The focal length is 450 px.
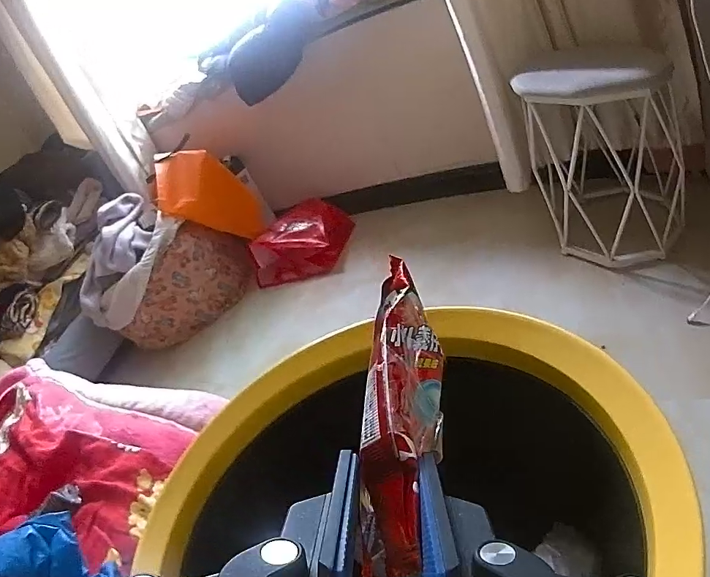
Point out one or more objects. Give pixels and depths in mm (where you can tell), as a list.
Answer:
- blue wad [37,556]
- long red snack wrapper [403,352]: 136 mm

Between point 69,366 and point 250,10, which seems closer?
point 250,10

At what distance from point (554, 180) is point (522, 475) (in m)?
0.95

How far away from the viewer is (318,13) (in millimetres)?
1137

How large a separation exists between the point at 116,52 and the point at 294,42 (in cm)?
102.0

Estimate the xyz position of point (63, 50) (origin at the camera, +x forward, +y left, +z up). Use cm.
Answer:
(135.3, 118.7, 101.9)

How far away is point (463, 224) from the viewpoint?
128.4cm

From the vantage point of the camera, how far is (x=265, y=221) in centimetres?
163.3

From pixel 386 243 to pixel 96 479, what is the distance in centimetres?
118.4

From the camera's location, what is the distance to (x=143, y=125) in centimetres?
171.3

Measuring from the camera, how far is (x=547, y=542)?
0.21 metres

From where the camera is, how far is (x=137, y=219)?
4.813ft

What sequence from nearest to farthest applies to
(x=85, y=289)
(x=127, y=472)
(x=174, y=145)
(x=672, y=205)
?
1. (x=127, y=472)
2. (x=672, y=205)
3. (x=85, y=289)
4. (x=174, y=145)

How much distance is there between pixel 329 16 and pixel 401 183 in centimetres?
61.3

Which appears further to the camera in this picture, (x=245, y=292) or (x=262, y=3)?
(x=245, y=292)

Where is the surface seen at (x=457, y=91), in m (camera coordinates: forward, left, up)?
(1.179, -0.280, 0.572)

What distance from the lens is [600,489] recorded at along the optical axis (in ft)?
0.55

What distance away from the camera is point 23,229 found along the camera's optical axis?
1.42 m
